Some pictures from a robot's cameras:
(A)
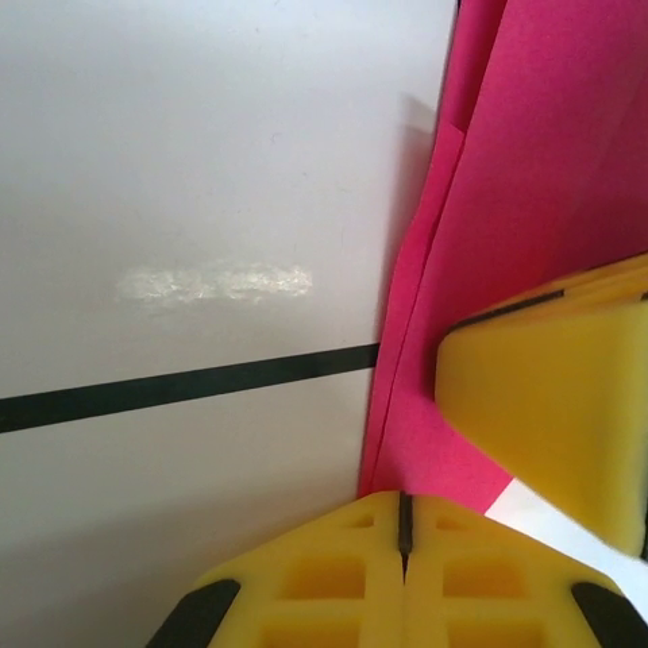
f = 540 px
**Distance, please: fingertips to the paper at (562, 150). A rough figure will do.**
About 8 cm straight-line.

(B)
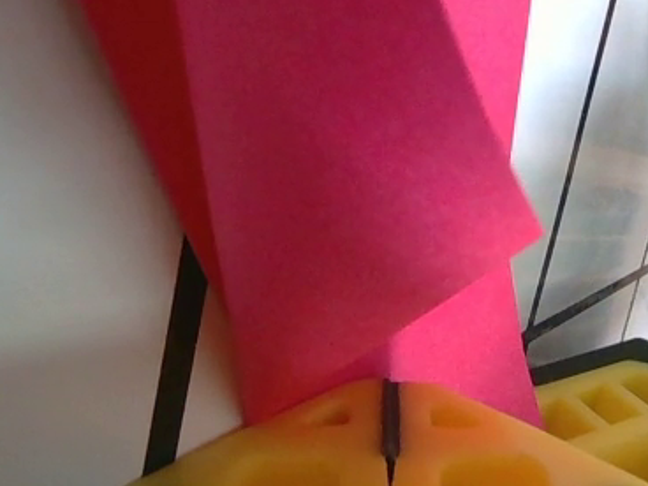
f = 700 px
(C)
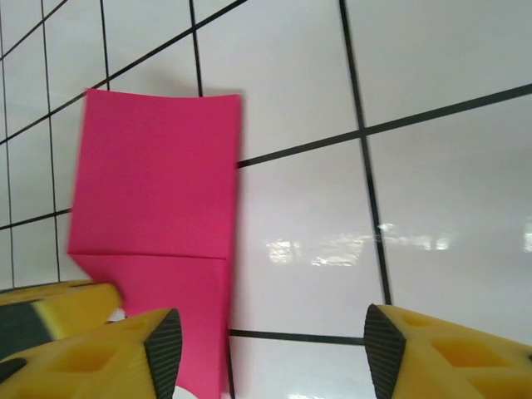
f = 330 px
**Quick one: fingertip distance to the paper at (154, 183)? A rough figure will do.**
14 cm.

